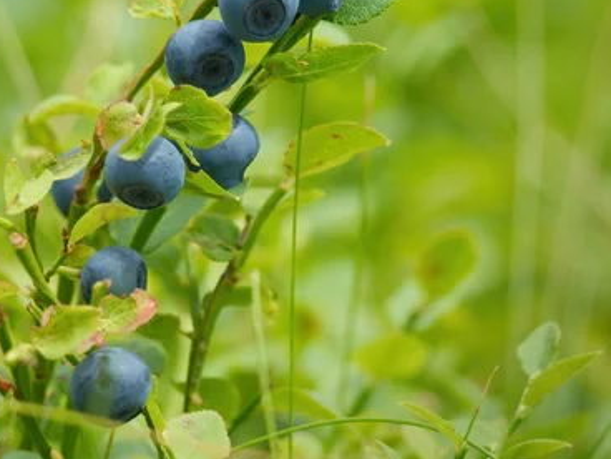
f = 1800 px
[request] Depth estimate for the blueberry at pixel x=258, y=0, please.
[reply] The range from the camera to the blueberry at pixel x=258, y=0 is 169 mm.
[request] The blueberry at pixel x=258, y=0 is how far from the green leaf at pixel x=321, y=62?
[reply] The green leaf at pixel x=321, y=62 and the blueberry at pixel x=258, y=0 sit about 12 mm from each other.
